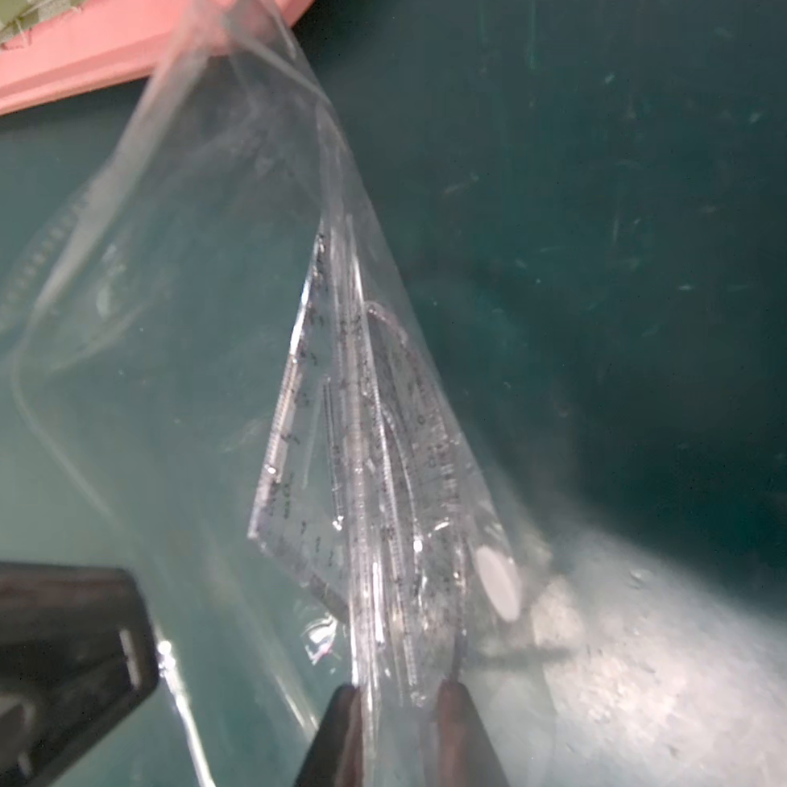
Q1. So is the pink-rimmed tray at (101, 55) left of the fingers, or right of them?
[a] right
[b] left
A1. b

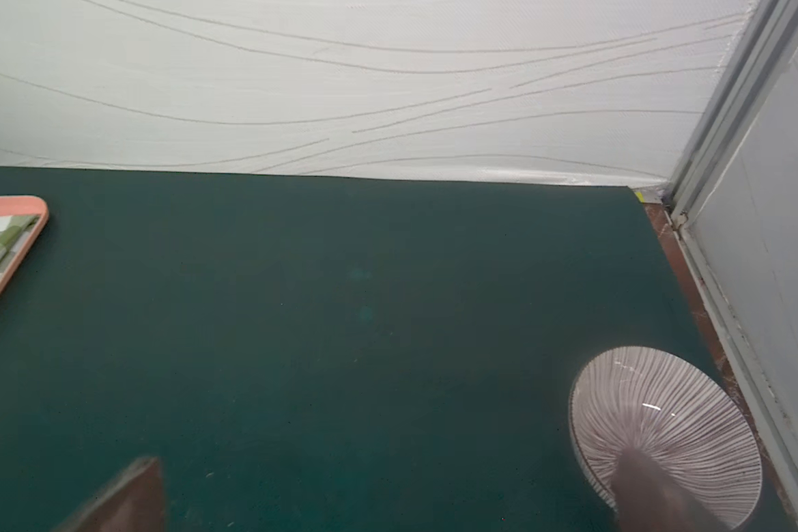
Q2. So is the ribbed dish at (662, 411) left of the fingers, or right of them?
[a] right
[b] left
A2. a

